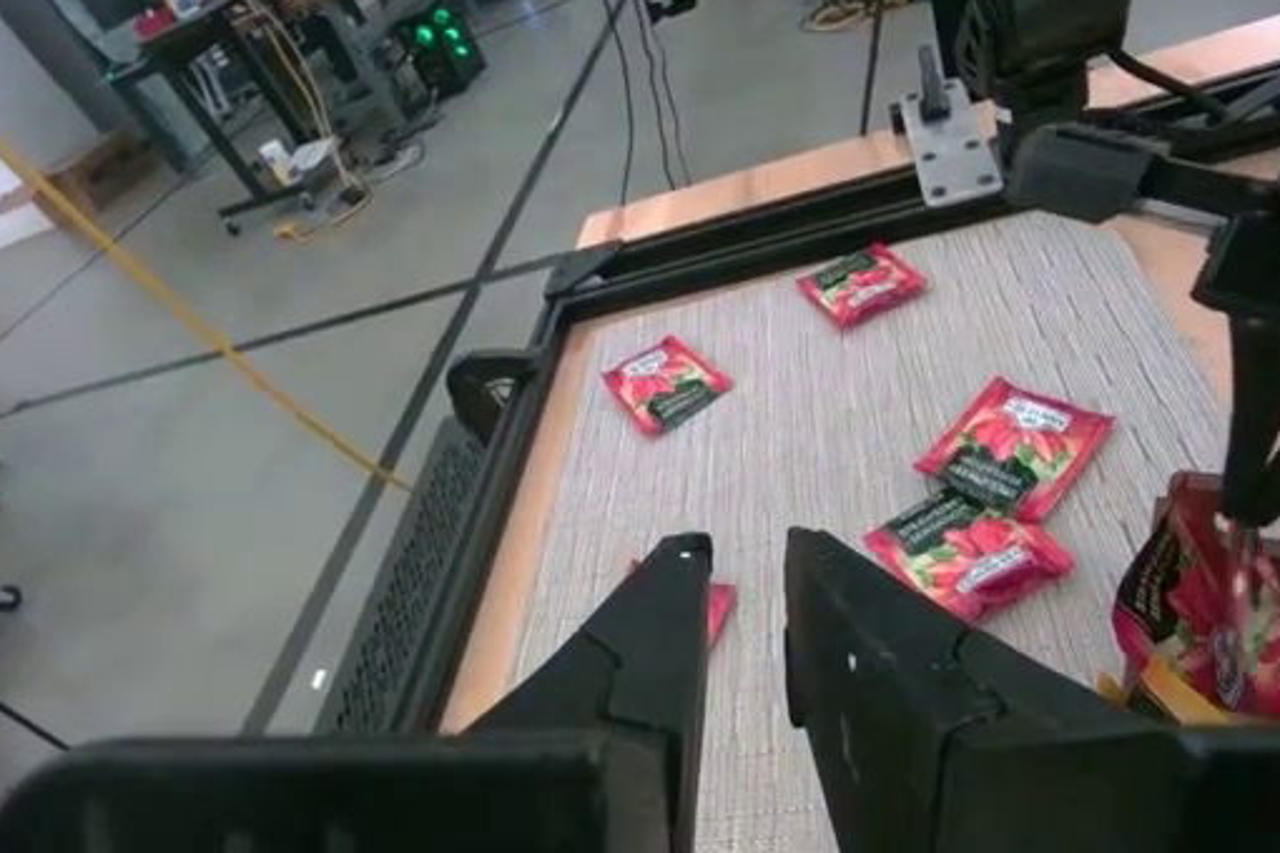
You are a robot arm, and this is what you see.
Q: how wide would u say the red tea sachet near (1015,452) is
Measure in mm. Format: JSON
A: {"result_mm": 62}
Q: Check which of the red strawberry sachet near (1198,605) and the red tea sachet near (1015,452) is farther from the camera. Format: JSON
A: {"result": "red tea sachet"}
